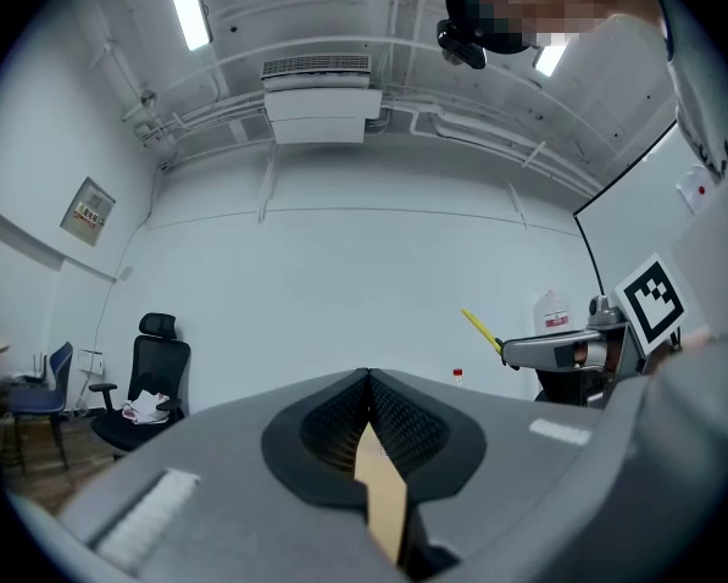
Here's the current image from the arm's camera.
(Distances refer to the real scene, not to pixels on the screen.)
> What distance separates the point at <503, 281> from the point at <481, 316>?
0.40 metres
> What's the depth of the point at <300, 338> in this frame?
1.10 metres
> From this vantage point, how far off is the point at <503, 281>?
1.29 metres
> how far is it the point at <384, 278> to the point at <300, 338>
0.67 metres
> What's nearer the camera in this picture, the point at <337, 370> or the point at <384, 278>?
the point at <337, 370>
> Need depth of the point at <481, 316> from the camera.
1.20 metres
